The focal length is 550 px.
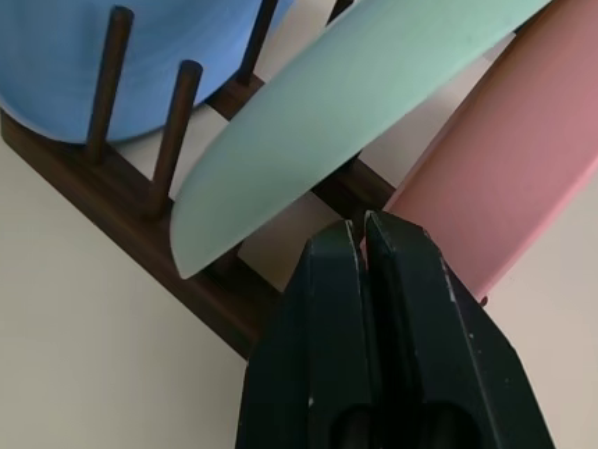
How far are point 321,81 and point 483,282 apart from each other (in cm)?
5.0

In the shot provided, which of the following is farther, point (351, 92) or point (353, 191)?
point (353, 191)

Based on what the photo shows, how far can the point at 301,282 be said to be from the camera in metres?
0.075

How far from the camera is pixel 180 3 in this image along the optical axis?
0.804 feet

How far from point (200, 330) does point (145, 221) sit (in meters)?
0.051

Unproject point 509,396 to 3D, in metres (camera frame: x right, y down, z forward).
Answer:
(0.023, 0.019, 0.061)

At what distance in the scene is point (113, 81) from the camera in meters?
0.209

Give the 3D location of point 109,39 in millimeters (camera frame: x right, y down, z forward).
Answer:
(-68, -67, 196)

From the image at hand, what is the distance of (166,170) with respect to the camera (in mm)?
207

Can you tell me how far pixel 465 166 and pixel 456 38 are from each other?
1.02 inches

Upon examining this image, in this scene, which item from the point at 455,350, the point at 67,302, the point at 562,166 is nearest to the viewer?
the point at 455,350

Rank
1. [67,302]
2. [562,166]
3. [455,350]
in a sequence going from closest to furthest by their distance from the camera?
[455,350] → [562,166] → [67,302]

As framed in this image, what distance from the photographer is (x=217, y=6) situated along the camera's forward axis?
265mm

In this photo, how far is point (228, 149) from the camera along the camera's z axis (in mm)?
124

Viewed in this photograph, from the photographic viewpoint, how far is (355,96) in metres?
0.103

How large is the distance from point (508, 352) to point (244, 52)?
25.2 cm

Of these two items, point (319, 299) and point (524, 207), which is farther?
point (524, 207)

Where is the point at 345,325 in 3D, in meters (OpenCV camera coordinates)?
(0.006, 0.012, 0.065)

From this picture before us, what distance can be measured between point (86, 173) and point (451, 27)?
18.2cm

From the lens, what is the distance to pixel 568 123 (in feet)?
0.322

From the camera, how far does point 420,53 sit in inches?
3.92

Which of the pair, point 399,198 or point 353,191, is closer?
point 399,198

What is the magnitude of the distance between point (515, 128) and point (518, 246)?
0.023 m
